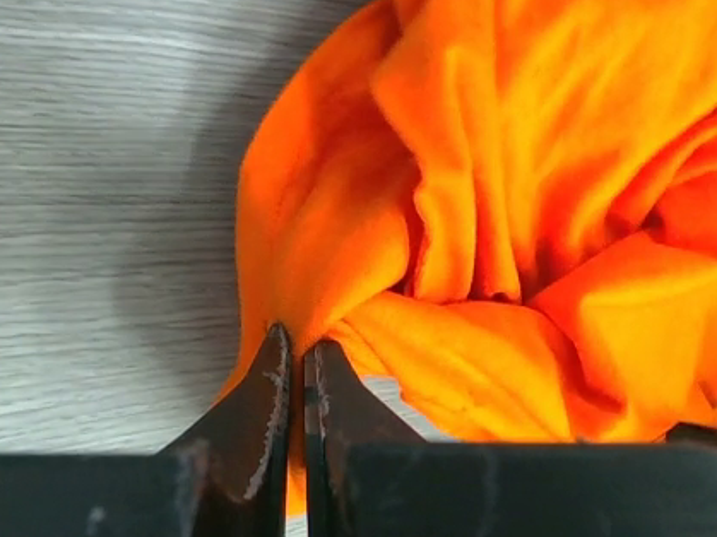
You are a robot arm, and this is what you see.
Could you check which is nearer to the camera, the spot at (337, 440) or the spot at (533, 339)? The spot at (337, 440).
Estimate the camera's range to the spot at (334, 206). Approx. 0.173 m.
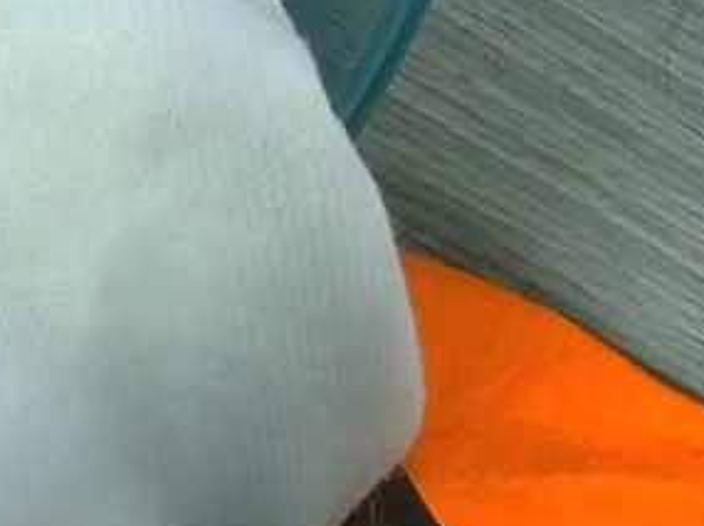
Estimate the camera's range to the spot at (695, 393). Approx. 0.178 m.
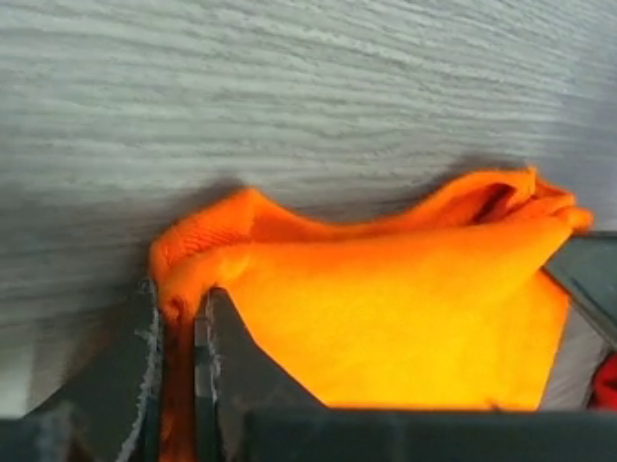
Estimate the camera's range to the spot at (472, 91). Approx. 0.236 m.
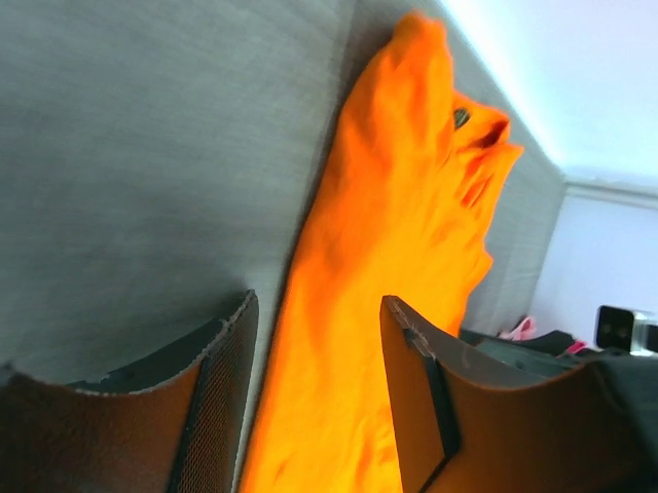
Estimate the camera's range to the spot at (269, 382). Approx. 0.171 m.
